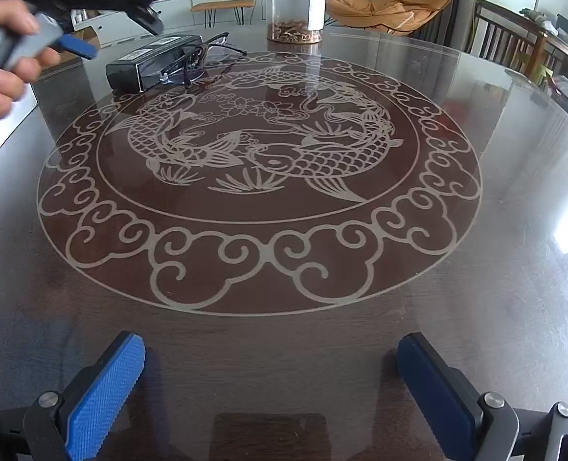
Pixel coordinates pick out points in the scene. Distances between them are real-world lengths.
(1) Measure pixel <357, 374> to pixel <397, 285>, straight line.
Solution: Approximately 4.7 centimeters.
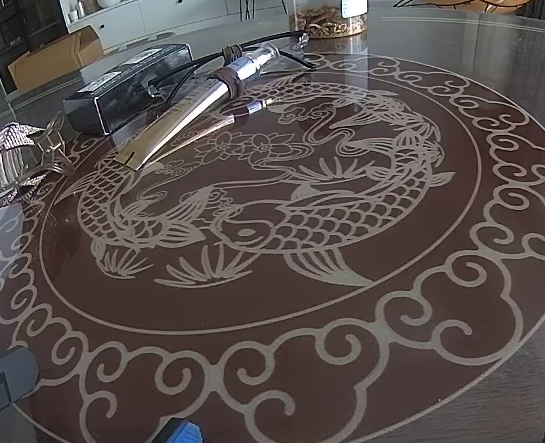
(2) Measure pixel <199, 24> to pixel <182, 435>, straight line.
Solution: Approximately 294.1 centimeters.
